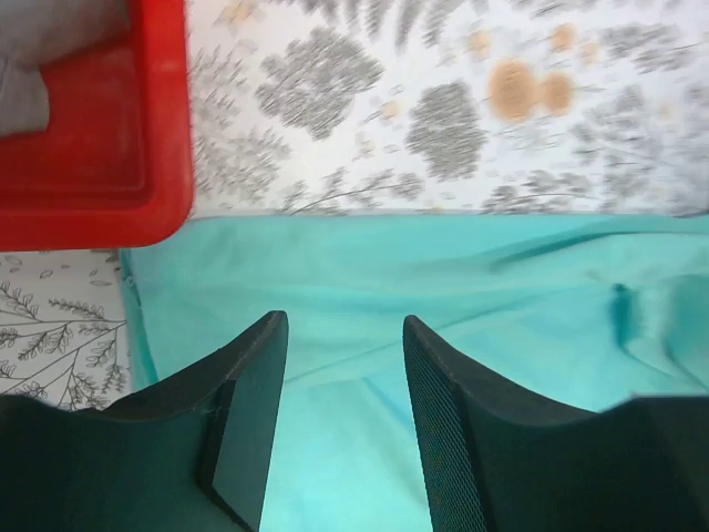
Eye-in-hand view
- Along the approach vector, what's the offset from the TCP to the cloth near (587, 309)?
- ~62 millimetres
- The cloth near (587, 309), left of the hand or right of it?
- right
